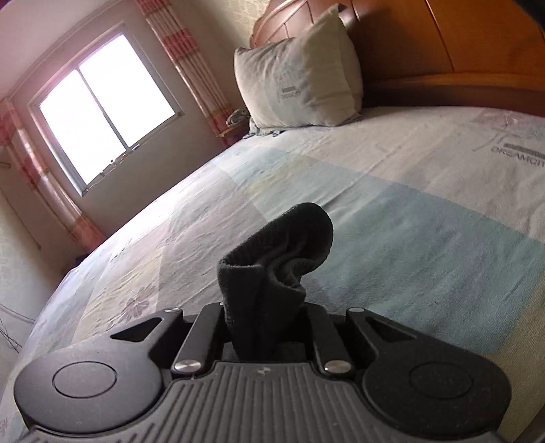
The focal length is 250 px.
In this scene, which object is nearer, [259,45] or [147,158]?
[259,45]

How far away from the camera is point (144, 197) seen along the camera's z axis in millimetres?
2398

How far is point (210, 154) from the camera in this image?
95.29 inches

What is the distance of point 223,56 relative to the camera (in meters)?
2.05

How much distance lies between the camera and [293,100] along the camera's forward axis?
0.70 meters

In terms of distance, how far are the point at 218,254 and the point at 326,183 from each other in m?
0.21

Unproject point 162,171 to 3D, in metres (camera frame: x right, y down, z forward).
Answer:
(-1.037, -0.636, 2.369)

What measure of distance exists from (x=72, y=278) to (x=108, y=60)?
228.4 cm

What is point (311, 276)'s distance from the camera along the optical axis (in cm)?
25.3

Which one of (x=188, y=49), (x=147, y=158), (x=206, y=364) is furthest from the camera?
(x=147, y=158)

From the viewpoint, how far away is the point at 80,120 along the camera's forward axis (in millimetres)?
2015

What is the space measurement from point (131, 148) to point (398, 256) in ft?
8.81

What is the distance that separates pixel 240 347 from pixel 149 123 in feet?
9.04

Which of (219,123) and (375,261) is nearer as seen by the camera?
(375,261)

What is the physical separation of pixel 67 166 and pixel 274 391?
3107mm

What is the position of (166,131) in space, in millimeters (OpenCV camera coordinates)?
(-987, -1031, 2255)

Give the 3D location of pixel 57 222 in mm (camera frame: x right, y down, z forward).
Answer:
(-2313, -130, 2124)

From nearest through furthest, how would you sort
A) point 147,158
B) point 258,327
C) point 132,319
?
point 258,327, point 132,319, point 147,158

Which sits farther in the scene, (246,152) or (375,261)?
(246,152)

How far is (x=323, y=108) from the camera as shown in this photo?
632 mm

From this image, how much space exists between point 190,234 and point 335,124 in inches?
18.95

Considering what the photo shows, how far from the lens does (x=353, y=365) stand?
58 mm

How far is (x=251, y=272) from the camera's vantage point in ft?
0.28
